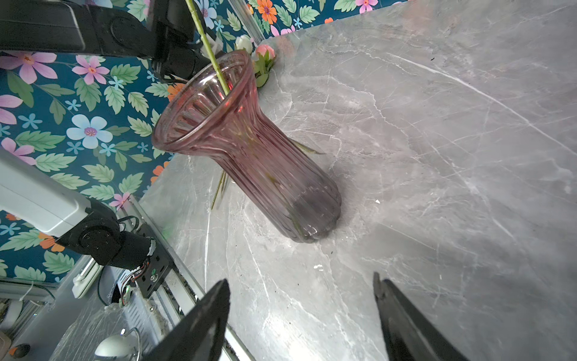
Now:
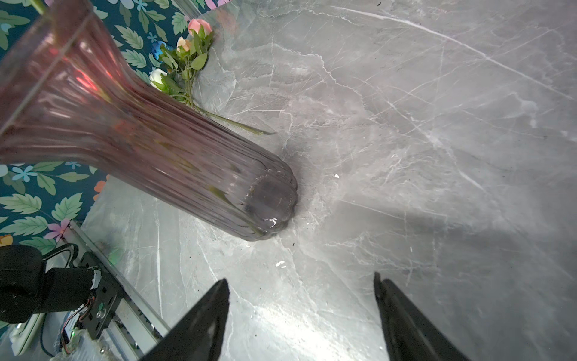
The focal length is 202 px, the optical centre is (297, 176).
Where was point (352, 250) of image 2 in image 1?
[386, 267]
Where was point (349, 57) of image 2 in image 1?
[400, 101]
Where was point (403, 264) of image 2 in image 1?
[432, 288]
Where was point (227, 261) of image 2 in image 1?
[270, 256]
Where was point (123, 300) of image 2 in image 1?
[172, 271]
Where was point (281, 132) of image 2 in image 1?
[329, 154]
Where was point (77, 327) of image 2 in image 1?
[129, 284]
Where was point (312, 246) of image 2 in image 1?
[348, 257]
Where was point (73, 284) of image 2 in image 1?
[137, 247]
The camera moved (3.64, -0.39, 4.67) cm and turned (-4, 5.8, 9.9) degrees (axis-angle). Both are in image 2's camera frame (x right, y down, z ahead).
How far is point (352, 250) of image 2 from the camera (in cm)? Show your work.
Match in image 1: (386, 267)
Lens distortion: small, but non-square pixels can throw off triangulation
Depth ~ 19.8 cm
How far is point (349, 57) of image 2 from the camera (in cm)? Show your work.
Match in image 1: (400, 101)
Lens distortion: small, but non-square pixels can throw off triangulation
Depth ~ 29.4 cm
